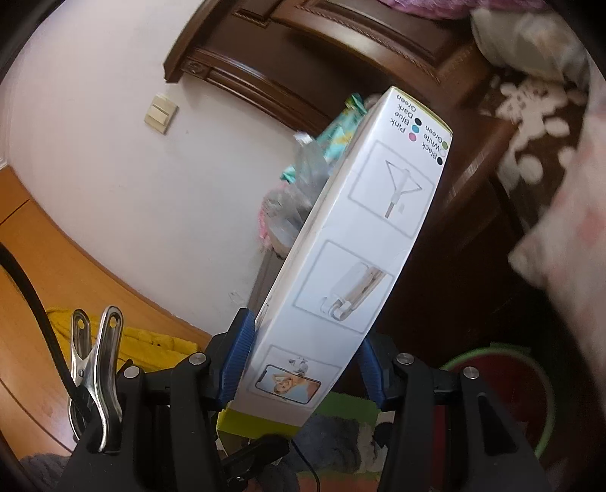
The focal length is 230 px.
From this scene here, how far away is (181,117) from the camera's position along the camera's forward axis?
17.61 inches

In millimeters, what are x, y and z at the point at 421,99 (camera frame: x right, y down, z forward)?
(156, -203, 226)

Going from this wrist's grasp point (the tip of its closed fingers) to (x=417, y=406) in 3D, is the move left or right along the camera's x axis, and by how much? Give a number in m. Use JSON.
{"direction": "right", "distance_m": 0.033}

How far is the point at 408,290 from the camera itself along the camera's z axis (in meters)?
0.209

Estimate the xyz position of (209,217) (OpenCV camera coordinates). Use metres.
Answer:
(-0.263, -0.103, 0.612)

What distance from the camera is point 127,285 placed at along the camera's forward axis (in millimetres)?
833

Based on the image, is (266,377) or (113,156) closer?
(266,377)

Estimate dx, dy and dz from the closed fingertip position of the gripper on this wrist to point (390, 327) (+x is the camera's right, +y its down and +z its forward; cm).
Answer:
(10.0, 4.8, 11.8)

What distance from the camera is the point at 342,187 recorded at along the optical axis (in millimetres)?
86

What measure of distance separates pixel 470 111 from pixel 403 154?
5.18 inches

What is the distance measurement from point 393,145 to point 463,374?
3.72 inches

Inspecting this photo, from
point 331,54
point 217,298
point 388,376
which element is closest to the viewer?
point 388,376

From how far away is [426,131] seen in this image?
0.085 metres

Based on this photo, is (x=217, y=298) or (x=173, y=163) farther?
(x=217, y=298)

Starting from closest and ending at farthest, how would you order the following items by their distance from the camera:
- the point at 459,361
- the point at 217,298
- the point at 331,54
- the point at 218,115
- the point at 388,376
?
1. the point at 388,376
2. the point at 459,361
3. the point at 331,54
4. the point at 218,115
5. the point at 217,298

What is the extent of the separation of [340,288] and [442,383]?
5.5 centimetres

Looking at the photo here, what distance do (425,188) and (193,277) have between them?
810 millimetres

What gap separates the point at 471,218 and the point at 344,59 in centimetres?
34.1

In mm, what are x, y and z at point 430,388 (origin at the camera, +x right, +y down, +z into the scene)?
(41, 43, 58)

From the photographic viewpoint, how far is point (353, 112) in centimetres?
29.7

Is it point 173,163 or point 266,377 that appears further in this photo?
point 173,163

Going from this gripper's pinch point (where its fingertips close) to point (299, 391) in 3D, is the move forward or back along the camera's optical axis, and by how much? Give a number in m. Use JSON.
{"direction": "back", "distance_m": 0.033}

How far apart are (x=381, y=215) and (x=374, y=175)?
16 millimetres

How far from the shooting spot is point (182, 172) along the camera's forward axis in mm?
534

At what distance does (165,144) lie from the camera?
1.601ft

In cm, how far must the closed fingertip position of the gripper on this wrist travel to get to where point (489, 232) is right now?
18.3

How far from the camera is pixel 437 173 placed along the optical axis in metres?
0.089
